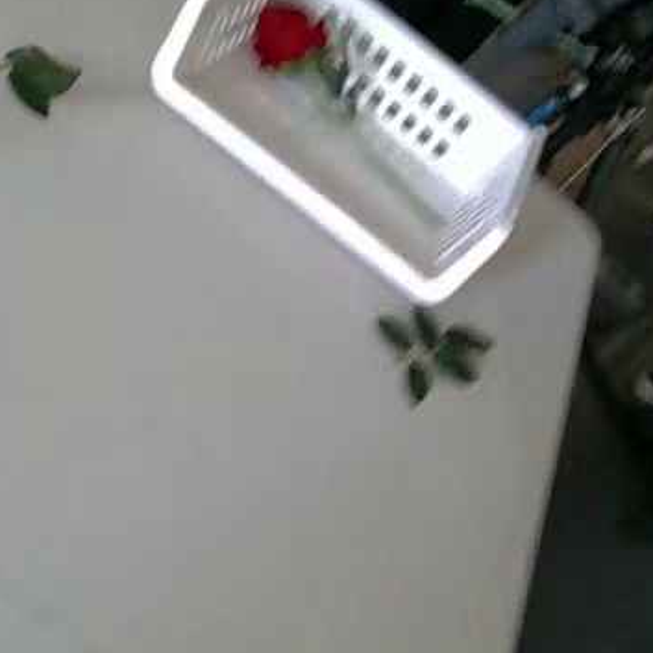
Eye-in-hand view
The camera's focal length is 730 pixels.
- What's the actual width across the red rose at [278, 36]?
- About 8.3 centimetres.
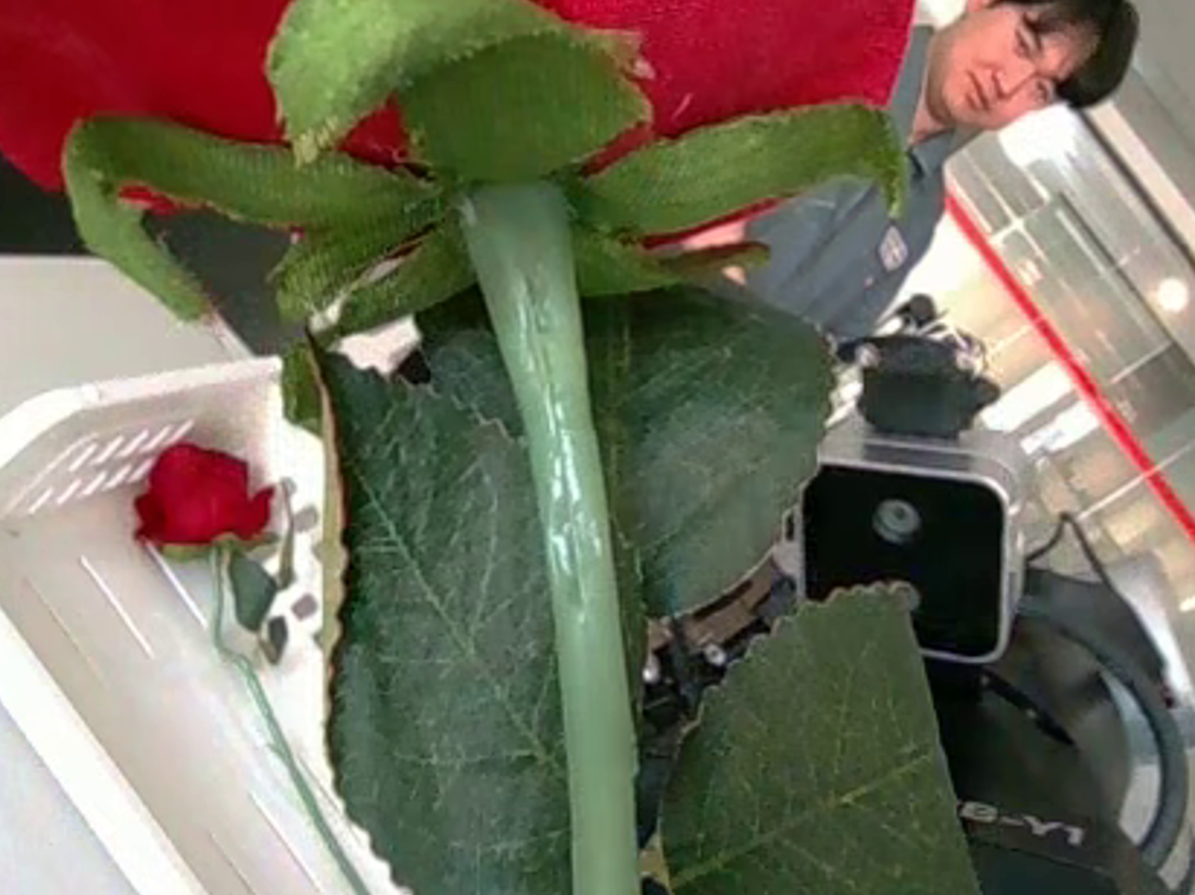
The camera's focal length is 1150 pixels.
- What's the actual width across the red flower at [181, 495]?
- About 8.3 centimetres.
